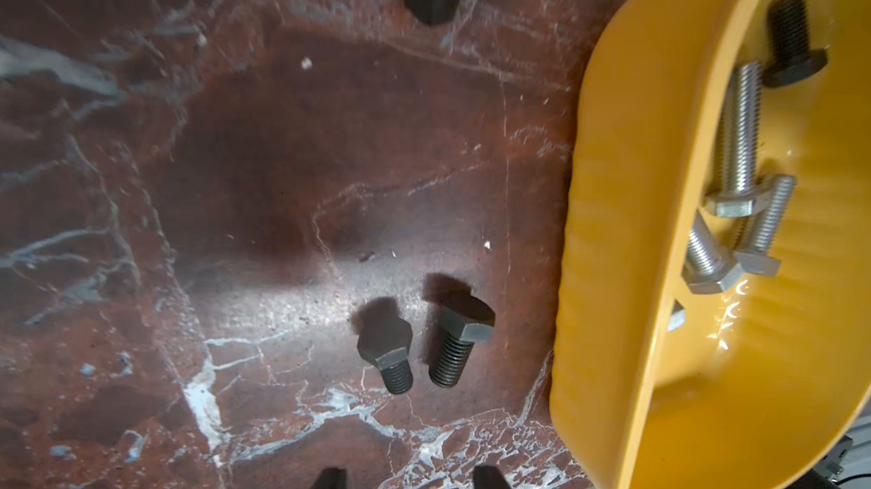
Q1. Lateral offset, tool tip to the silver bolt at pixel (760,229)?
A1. Right: 7.4 inches.

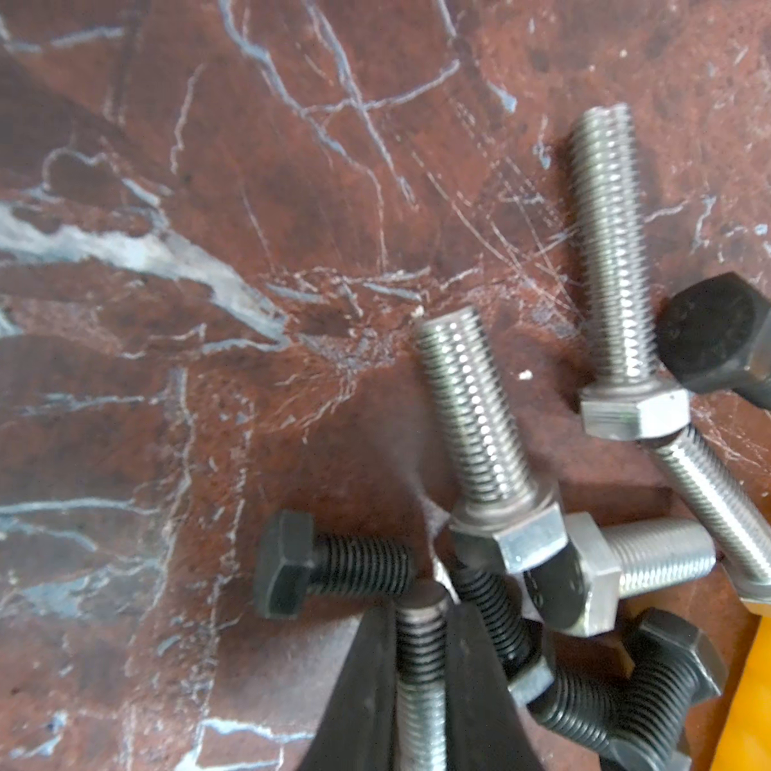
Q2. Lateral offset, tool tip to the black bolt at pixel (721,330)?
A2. Right: 2.7 inches.

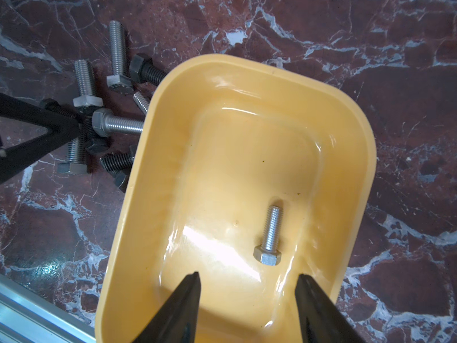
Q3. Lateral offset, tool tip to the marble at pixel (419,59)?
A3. Right: 6.7 inches.

